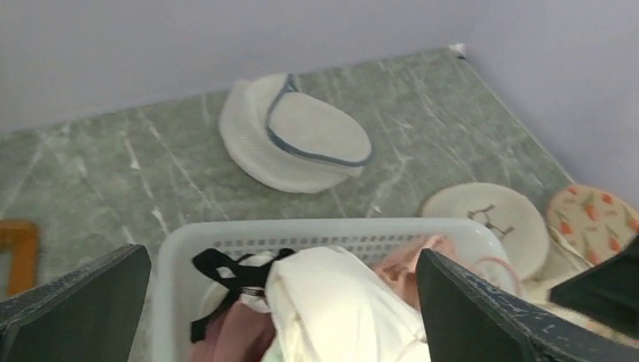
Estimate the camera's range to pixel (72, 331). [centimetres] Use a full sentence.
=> From where the picture was taken, pixel (72, 331) is about 9.7 cm away.
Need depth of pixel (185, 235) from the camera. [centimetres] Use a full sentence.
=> Looking through the camera, pixel (185, 235) is about 42.5 cm away.
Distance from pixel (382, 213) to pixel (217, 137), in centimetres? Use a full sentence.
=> Pixel (217, 137) and pixel (382, 213) are 23.8 cm apart.
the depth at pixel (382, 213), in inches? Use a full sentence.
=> The z-distance from the camera to pixel (382, 213) is 25.3 in.
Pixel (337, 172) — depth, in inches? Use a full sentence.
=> Relative to the camera, pixel (337, 172) sits at a depth of 24.3 in.
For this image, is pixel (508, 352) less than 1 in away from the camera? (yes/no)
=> no
